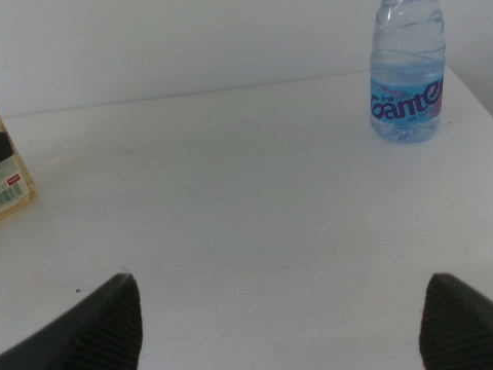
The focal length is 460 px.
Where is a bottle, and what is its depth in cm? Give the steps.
Pixel: (408, 36)
Endpoints: (371, 71), (443, 71)
Size in pixels = 443 - 371 = 72 px
True size: about 6.3 cm
Distance = focal length * true size / size in pixels = 460 * 6.3 / 72 = 40.2 cm
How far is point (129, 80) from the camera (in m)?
0.618
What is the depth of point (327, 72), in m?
0.613
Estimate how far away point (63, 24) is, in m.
0.578
